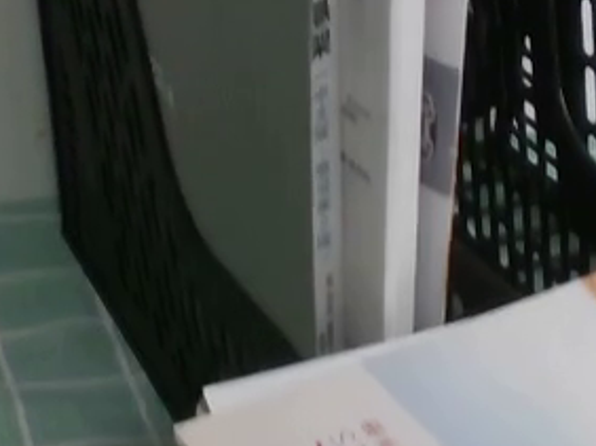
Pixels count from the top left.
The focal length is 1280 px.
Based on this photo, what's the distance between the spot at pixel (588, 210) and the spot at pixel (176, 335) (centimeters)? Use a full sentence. As the crow flies, the spot at pixel (588, 210) to the spot at pixel (176, 335) is 17.2 centimeters.
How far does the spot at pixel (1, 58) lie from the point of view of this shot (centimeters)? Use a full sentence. Along the camera's viewing axis, the spot at pixel (1, 58) is 56.3 centimeters out.
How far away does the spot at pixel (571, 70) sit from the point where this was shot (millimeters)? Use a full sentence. The spot at pixel (571, 70) is at a depth of 609 millimeters.
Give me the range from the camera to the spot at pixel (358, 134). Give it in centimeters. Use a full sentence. Looking through the camera, the spot at pixel (358, 134) is about 33.9 centimeters away.
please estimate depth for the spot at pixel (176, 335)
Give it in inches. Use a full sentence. In this image, the depth of the spot at pixel (176, 335) is roughly 18.8 inches.
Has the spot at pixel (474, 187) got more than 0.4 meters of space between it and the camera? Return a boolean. True
